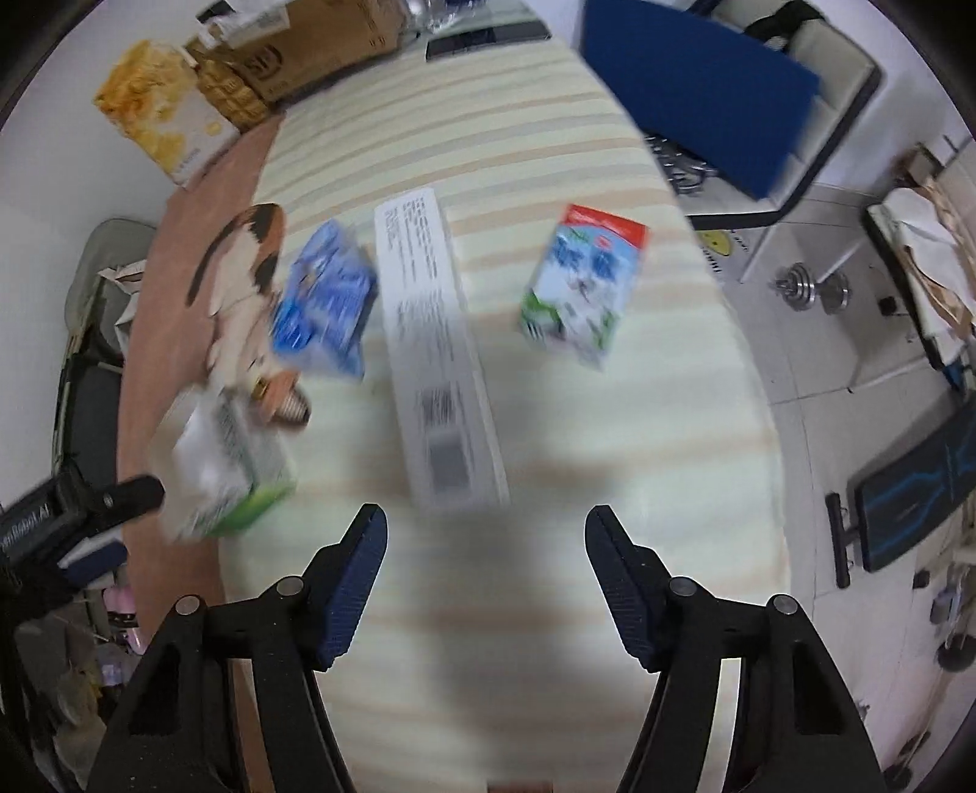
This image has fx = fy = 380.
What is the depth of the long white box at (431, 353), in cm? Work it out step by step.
Physical size ≈ 4.9 cm
Edge pixels: (388, 363), (472, 344)
Size in the image = √((472 − 388)² + (363 − 344)²) = 86 px
Distance from the camera = focal length × physical size / size in the image = 380 × 4.9 / 86 = 21.7 cm
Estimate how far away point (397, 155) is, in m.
0.29
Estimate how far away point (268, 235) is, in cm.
31.2
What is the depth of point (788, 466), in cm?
76.9
